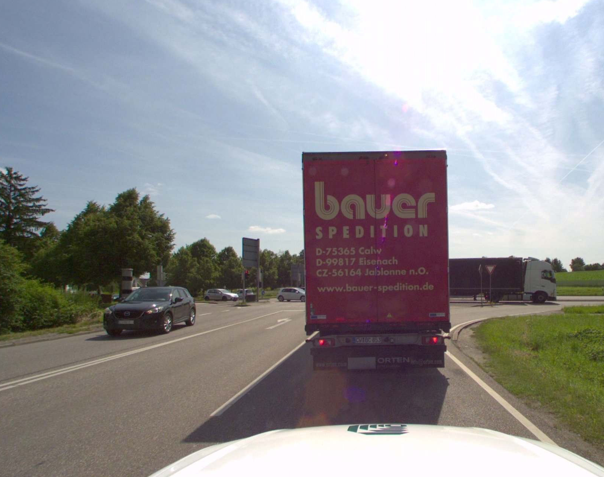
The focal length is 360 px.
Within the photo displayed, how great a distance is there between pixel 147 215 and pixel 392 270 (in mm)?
31458

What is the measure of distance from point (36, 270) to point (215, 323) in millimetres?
34230

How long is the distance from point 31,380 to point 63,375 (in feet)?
1.36

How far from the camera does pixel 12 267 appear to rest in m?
19.1

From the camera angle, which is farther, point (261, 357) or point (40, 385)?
point (261, 357)

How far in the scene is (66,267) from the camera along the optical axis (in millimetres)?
36427

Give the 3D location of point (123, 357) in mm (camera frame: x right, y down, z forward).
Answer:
(-3915, 2716, 8856)

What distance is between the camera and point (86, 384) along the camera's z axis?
251 inches

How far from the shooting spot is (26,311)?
1925 cm

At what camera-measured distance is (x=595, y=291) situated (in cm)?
4078

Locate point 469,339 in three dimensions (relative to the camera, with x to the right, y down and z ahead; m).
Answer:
(4.93, 2.90, 9.61)

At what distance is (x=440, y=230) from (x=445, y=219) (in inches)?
18.8

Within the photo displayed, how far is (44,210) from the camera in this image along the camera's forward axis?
59.6 m

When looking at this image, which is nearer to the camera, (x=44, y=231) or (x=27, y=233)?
(x=44, y=231)

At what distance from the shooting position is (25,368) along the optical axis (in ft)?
26.7

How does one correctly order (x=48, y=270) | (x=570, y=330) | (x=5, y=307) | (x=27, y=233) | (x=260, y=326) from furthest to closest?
(x=27, y=233), (x=48, y=270), (x=5, y=307), (x=260, y=326), (x=570, y=330)

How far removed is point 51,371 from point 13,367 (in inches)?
45.7

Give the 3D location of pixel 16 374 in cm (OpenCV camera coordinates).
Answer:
(-510, 254, 753)

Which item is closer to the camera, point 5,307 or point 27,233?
point 5,307

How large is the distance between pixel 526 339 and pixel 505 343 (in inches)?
132

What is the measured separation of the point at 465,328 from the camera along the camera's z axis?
40.0 feet

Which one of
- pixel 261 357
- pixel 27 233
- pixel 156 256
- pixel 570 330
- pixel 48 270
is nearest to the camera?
pixel 261 357

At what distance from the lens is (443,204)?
20.3 ft
